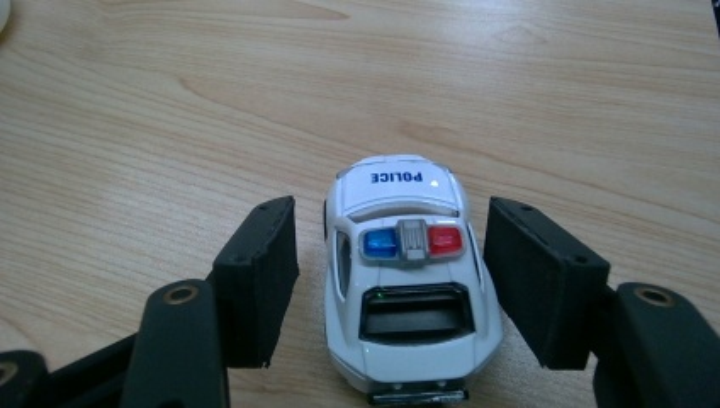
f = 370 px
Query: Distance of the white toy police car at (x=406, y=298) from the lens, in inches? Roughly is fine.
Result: 3 inches
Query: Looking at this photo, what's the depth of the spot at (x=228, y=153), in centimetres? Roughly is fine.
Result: 13 centimetres
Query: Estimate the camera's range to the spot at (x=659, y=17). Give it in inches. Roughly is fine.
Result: 6 inches
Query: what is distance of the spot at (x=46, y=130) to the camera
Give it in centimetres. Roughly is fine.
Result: 14 centimetres
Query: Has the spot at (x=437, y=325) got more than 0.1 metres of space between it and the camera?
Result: nope
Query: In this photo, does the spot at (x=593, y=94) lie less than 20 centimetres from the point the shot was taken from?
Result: yep
